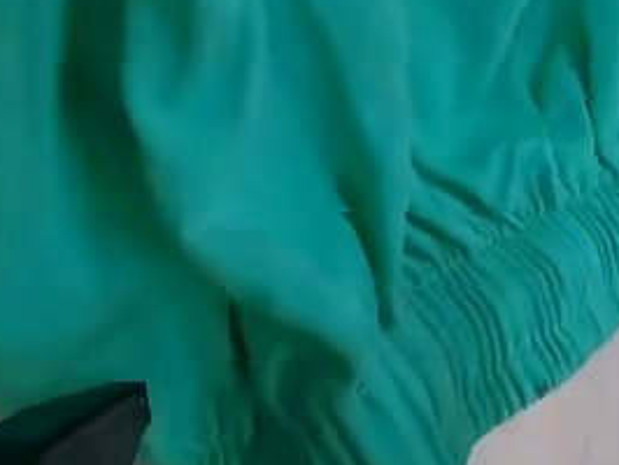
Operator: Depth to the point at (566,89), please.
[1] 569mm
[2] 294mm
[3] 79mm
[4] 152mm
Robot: [4]
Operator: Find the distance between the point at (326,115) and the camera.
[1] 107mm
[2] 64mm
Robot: [1]
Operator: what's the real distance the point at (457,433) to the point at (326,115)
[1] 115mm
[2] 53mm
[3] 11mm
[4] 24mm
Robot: [2]
